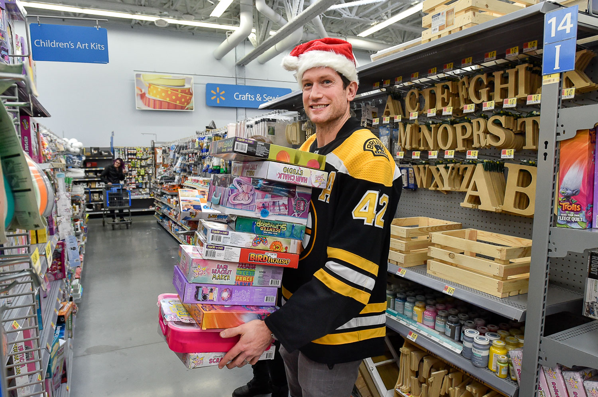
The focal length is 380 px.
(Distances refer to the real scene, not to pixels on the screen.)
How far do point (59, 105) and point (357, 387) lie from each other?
45.4 ft

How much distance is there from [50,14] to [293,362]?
15.5 m

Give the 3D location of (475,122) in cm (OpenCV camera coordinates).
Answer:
(116, -50, 252)

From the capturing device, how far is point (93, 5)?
37.6 ft

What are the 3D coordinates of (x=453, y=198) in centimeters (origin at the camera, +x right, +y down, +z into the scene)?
(116, 0, 288)

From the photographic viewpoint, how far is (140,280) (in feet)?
19.3

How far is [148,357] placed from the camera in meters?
3.61

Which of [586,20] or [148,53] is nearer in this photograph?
[586,20]

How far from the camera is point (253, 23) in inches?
550

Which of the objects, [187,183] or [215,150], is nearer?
[215,150]

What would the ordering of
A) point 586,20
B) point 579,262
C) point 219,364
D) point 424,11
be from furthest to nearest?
point 424,11 → point 579,262 → point 586,20 → point 219,364

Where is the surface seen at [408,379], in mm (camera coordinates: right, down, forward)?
(727, 1208, 2559)

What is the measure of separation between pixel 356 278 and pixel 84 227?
28.6 feet

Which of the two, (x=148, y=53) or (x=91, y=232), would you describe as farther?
(x=148, y=53)

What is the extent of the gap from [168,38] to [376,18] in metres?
7.51

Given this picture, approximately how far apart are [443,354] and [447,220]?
3.57ft

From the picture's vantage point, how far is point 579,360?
1557 mm

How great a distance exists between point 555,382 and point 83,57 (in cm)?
571

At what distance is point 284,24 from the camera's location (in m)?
10.5

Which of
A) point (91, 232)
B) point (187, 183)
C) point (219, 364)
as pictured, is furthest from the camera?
point (91, 232)

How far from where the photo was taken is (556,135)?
159cm

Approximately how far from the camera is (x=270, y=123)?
444 cm

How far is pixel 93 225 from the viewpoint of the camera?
1152 centimetres
